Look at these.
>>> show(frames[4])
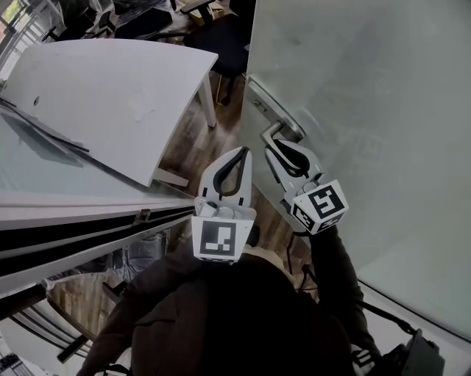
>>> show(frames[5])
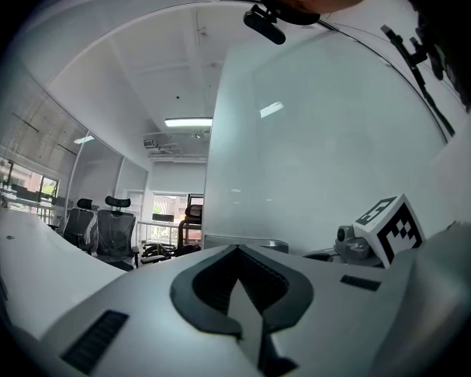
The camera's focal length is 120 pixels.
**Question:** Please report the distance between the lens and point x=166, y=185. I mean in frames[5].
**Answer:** 3.65 meters

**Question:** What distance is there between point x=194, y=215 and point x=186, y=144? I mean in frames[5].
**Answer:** 3.36 meters

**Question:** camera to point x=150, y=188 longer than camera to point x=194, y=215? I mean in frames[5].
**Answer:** yes

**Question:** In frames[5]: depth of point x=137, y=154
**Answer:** 2.84 meters

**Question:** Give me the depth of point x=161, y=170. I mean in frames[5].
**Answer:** 3.71 meters

